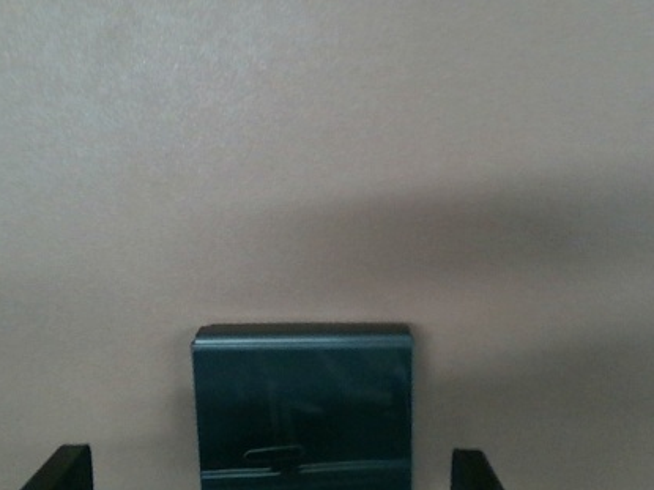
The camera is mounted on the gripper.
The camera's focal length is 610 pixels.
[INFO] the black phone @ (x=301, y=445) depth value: 19.5 centimeters.
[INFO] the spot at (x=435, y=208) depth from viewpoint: 20.0 centimeters.
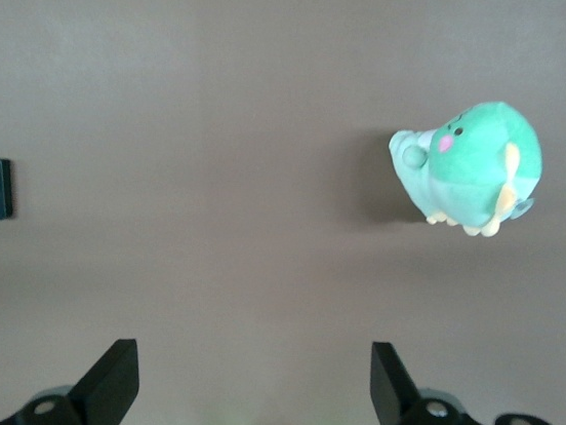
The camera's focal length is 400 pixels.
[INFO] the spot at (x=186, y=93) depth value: 51.5 centimeters.
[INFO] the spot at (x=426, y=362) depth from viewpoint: 62.3 centimeters.
